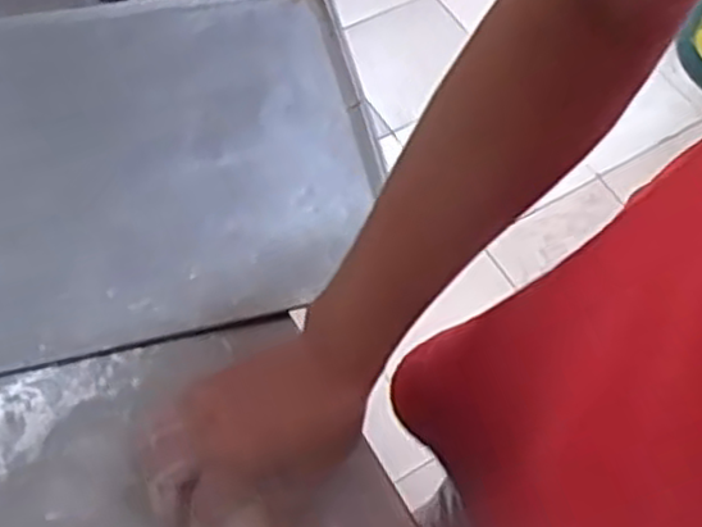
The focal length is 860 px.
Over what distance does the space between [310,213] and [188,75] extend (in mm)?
181

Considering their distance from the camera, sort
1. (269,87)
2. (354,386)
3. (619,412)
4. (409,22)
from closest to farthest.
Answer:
(619,412) → (354,386) → (269,87) → (409,22)

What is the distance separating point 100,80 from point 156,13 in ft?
0.268

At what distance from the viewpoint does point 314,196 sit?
686mm

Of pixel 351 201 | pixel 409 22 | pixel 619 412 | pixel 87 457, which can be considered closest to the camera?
pixel 619 412

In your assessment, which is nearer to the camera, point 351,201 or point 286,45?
point 351,201

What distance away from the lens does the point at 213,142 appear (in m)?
0.713

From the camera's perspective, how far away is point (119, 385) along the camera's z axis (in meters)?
0.618

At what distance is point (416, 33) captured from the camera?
1.908 m

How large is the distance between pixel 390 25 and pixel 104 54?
48.52 inches

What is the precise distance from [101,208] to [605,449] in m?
0.464

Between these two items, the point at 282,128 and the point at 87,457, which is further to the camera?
the point at 282,128

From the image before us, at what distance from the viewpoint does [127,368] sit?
0.623 m

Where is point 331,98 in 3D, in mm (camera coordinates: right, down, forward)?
(-17, -142, 733)

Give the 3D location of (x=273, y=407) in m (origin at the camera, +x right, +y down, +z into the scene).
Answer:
(-0.045, 0.083, 0.509)

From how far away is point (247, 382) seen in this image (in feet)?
1.703

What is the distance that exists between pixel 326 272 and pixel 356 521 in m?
0.181

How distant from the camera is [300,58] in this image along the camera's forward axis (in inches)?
29.84

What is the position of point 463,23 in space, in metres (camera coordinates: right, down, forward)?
(0.255, -0.546, 1.939)

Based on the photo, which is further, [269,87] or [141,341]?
[269,87]

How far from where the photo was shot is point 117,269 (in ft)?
2.141

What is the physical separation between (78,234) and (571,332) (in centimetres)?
41.4

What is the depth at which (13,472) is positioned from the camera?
0.577 meters
